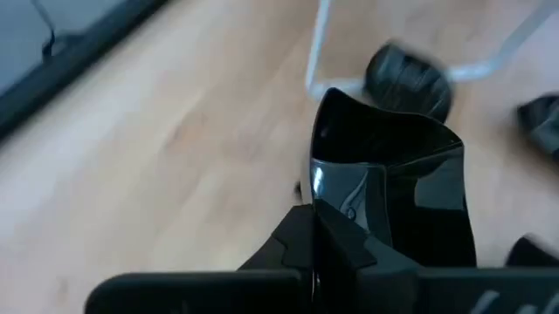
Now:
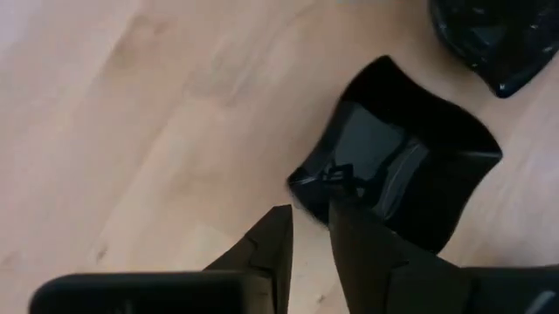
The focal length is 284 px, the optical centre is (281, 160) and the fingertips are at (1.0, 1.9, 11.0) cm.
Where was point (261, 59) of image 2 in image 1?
[269, 131]
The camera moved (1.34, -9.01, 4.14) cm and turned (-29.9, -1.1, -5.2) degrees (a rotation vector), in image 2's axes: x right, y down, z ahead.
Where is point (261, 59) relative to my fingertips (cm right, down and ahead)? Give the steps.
In image 1: (269, 131)
Lens distortion: small
With the camera's turn undone = (269, 131) rotated by (29.9, 1.1, 5.2) degrees = (284, -45)
Parallax in y = -45 − 59 = -104 px
Pixels from centre = -45 − 160 = -205 px
Depth = (focal length × move down − pixels from centre × move ahead) / parallax = (284 × (-9.01) − (-205) × 4.14) / (-104) = (-2558.84 − (-848.7)) / (-104) = -1710.14 / (-104) = 16.4 cm
Right of the camera = (x − centre x) × depth / focal length = (261 − 281) × 16.4 / 284 = -1.2 cm
Down from the camera = (y − centre y) × depth / focal length = (59 − 160) × 16.4 / 284 = -5.8 cm
Offset = (right, down, depth) − fingertips = (-1.2, -5.8, 16.4) − (1.0, 1.9, 11.0) = (-2.2, -7.7, 5.4) cm
If I closed now, would that point be between the fingertips? no
